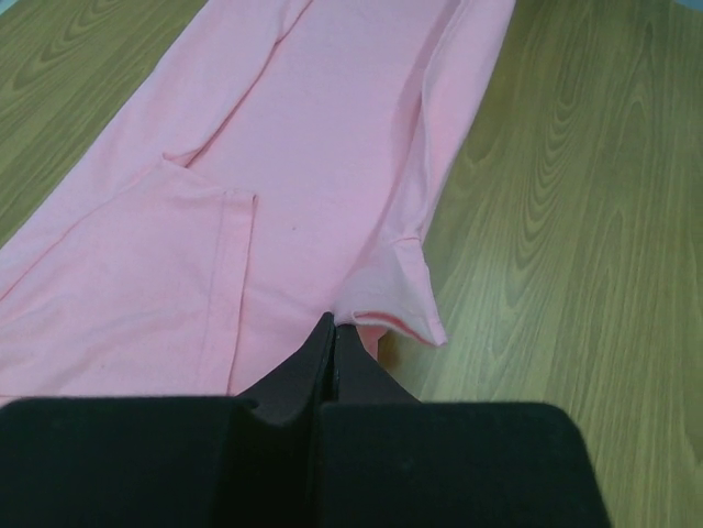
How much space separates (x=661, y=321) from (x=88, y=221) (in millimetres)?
473

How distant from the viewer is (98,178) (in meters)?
0.337

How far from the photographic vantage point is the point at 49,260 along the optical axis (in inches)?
12.19

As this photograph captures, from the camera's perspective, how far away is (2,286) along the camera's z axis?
29.8 centimetres

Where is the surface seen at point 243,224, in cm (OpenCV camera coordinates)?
(-8.8, -3.5, 33.8)

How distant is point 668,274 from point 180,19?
0.515m

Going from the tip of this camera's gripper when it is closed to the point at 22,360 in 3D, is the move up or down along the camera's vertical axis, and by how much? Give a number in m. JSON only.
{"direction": "down", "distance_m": 0.044}

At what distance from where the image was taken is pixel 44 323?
11.53 inches

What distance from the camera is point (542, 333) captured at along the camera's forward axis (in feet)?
1.125

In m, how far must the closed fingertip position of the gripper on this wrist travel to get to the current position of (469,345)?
0.208

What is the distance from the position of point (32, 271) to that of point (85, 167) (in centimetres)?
9.0

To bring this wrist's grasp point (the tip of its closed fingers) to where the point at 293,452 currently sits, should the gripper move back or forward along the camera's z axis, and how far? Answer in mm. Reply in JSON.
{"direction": "back", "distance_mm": 101}

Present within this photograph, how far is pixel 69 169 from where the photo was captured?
1.114ft

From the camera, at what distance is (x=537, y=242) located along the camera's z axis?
375 mm

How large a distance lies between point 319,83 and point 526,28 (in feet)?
0.845

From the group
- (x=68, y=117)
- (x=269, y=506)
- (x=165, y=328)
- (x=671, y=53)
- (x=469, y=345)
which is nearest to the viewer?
(x=269, y=506)

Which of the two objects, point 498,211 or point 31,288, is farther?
point 498,211

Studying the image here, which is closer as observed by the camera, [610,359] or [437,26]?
[610,359]

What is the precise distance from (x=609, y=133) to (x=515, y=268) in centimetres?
20.1

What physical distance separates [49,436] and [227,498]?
1.4 cm

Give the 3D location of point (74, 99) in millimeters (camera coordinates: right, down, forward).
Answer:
(-240, -146, 364)

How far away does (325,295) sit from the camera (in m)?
0.328

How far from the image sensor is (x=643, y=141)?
1.441 ft

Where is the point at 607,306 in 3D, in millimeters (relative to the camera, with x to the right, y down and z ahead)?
(214, 31, 361)

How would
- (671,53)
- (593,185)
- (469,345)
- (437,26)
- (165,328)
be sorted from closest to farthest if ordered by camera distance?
(165,328) → (469,345) → (593,185) → (437,26) → (671,53)

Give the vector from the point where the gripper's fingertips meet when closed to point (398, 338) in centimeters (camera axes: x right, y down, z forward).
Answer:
(3.9, 3.5, 17.4)

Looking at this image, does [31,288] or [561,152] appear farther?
[561,152]
